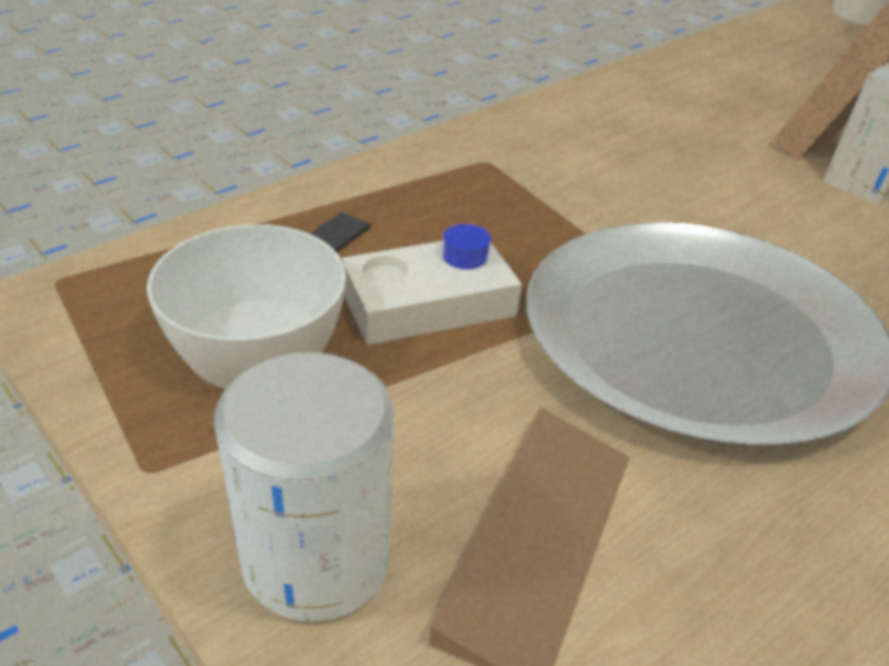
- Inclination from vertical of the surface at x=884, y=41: 0°
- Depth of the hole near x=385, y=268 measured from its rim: 8 millimeters
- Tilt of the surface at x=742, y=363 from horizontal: 0°
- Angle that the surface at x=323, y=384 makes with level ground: 0°
